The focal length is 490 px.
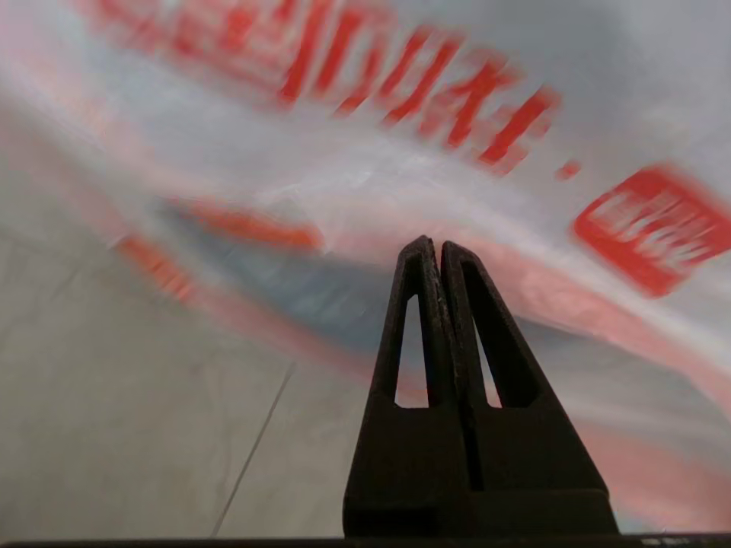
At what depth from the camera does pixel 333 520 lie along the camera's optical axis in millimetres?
416

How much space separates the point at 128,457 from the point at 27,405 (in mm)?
88

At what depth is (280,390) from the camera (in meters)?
0.42

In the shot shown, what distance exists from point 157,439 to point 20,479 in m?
0.10

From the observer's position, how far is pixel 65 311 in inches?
16.06

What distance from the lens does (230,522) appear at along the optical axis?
412mm

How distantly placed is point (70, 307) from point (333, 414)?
0.752 feet

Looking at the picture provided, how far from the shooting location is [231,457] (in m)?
0.41

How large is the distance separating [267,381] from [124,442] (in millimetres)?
122

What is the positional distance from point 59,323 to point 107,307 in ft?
0.12

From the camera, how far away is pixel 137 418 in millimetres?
409

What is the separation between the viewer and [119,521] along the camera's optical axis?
406 mm

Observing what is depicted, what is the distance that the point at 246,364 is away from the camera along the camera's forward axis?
41.8cm

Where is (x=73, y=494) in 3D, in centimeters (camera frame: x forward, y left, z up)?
(40.4, 23.2, -17.5)

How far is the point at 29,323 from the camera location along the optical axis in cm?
40.6

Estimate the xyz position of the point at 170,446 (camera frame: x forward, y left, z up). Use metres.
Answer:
(0.411, 0.159, -0.141)

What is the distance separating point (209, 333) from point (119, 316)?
0.238 ft

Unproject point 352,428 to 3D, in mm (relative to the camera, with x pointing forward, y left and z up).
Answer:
(420, 11, -132)
